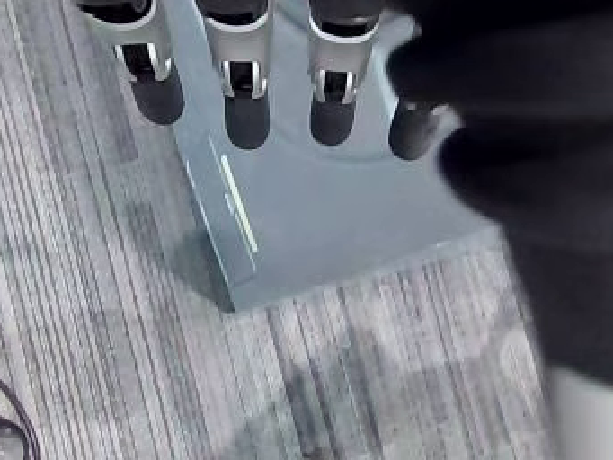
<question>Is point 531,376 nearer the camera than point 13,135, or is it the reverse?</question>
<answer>Point 13,135.</answer>
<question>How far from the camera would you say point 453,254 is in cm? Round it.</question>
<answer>66 centimeters.</answer>
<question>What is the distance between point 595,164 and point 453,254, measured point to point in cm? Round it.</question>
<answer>62 centimeters.</answer>
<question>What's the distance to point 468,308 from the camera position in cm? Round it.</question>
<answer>69 centimeters.</answer>
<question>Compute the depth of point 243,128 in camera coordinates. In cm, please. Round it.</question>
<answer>19 centimeters.</answer>
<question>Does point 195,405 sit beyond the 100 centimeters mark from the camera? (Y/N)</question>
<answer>N.</answer>
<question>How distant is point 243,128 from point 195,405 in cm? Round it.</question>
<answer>46 centimeters.</answer>
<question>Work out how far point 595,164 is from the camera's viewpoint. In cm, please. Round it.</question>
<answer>6 centimeters.</answer>
